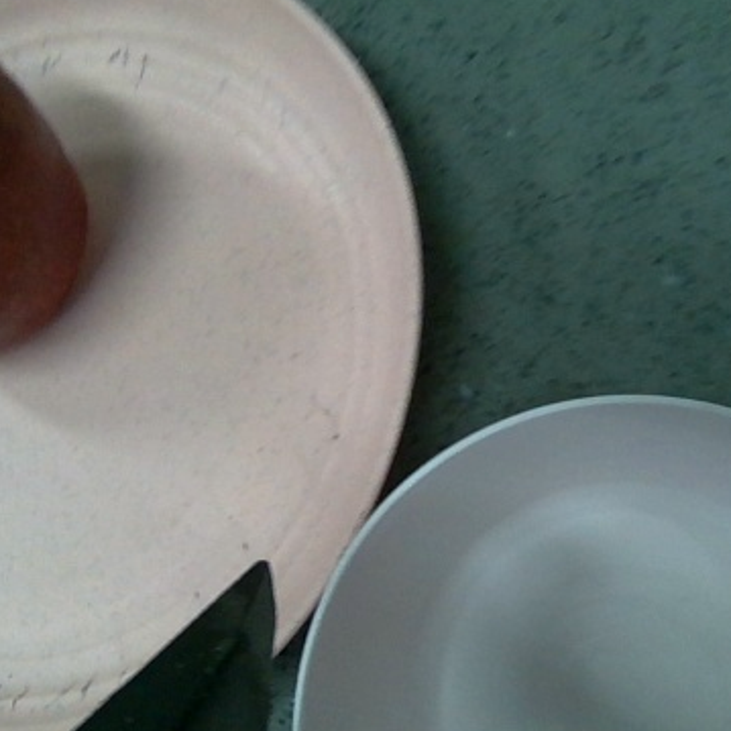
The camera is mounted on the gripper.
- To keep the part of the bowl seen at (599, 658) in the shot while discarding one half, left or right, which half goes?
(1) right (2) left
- 2
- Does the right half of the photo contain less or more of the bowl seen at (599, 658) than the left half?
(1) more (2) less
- 1
